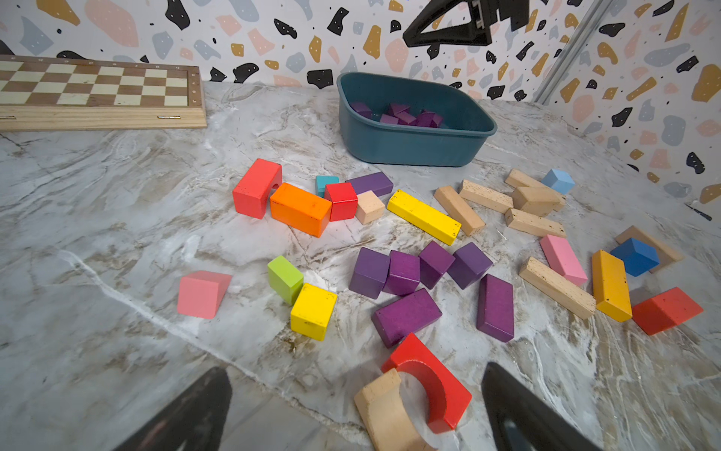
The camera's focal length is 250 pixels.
What's the straight-line gap from fingertip to the purple bar at x=406, y=315? A rough figure will do.
=> About 137 millimetres
What's the straight-line gap from fingertip to the yellow bar at x=419, y=213? A rough figure will do.
=> About 242 millimetres
